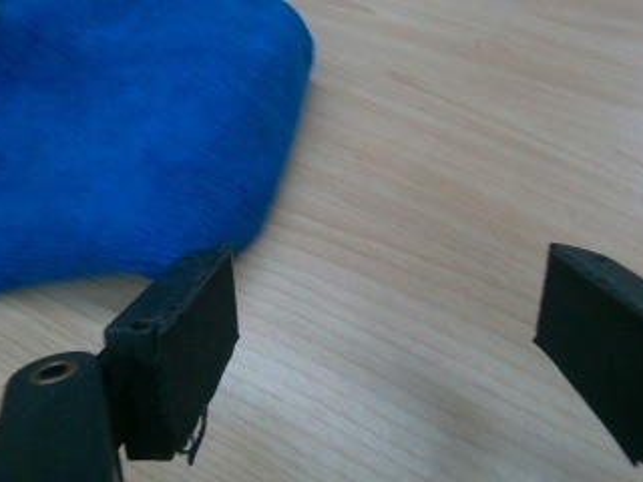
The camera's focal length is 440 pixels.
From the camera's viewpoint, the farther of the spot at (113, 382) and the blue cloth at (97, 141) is the blue cloth at (97, 141).
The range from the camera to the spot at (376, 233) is 16.8 centimeters.
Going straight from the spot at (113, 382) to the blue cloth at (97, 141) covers 12.5 centimeters.
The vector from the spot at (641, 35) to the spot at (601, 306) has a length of 26.8 centimeters.
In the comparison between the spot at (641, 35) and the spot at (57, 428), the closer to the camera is the spot at (57, 428).
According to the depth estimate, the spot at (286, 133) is 18.0 centimeters from the camera.
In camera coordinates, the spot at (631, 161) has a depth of 19.0 centimeters.
